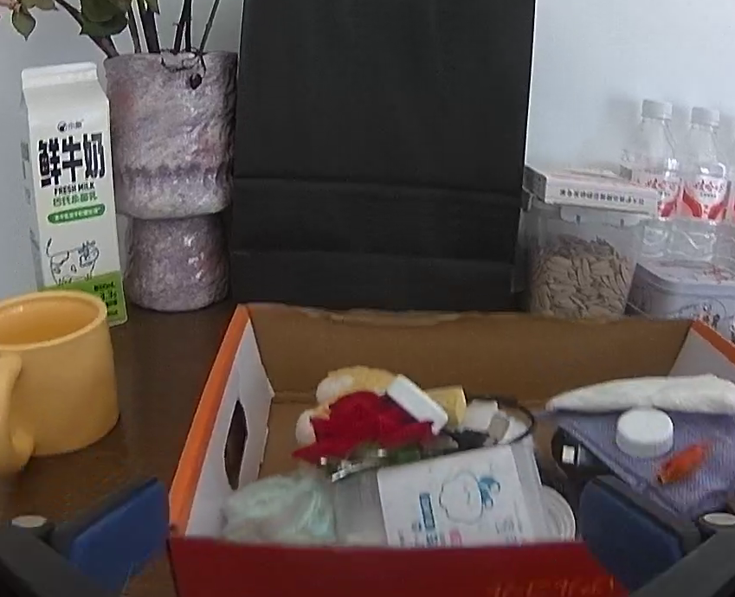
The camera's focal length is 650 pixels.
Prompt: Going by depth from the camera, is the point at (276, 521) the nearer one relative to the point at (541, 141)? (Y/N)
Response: Y

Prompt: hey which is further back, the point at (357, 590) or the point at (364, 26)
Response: the point at (364, 26)

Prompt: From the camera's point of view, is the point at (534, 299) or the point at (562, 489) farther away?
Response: the point at (534, 299)

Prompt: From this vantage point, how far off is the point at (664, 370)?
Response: 449 millimetres

